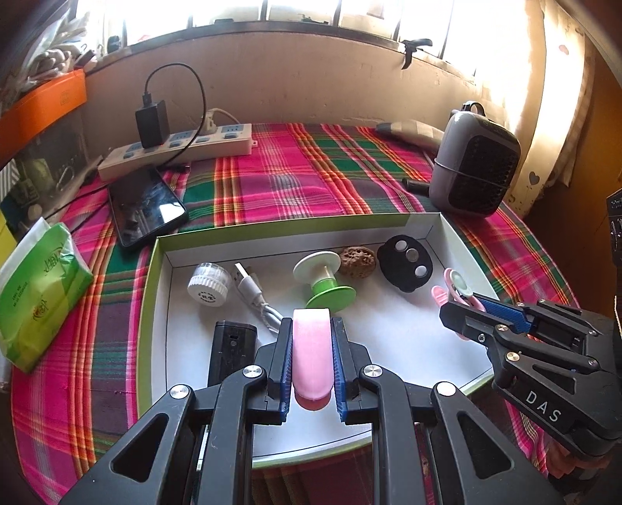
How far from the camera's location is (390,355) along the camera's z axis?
0.147 metres

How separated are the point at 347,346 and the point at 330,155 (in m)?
0.304

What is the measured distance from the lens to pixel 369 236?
0.651 feet

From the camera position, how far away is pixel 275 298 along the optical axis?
0.165 metres

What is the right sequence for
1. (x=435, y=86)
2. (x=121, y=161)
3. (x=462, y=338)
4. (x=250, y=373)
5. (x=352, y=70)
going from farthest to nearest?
(x=435, y=86), (x=352, y=70), (x=121, y=161), (x=462, y=338), (x=250, y=373)

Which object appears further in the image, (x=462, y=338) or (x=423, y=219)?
(x=423, y=219)

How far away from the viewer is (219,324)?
0.127 meters

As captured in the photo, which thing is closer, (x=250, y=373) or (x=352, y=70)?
(x=250, y=373)

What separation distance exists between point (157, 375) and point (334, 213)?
0.669ft

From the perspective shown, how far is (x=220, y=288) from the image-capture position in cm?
14.0

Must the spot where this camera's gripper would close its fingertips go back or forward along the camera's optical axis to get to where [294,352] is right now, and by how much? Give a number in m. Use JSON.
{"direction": "back", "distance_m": 0.033}

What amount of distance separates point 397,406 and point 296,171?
274mm

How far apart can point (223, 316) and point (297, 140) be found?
0.309 m

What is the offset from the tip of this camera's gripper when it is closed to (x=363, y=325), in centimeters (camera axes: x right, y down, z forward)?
(3.6, 0.7, 2.8)

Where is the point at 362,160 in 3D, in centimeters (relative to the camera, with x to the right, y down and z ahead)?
(7.7, -15.4, 32.7)

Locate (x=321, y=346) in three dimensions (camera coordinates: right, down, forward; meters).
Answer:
(0.004, 0.035, 0.099)

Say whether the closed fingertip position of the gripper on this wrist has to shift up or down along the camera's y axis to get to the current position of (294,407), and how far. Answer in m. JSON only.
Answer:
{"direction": "down", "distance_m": 0.048}

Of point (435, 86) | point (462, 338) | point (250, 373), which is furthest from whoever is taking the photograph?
point (435, 86)

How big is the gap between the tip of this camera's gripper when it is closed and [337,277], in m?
0.059

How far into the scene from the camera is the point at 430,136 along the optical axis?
0.361m

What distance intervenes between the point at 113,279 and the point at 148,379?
11.6 cm

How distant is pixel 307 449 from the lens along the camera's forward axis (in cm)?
10.4

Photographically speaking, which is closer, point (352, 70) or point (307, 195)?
point (307, 195)

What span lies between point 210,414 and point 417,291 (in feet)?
0.563

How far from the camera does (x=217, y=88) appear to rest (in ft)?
1.100

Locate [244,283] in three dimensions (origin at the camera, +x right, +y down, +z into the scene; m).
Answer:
(-0.043, 0.012, 0.150)

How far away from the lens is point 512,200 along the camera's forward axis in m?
0.369
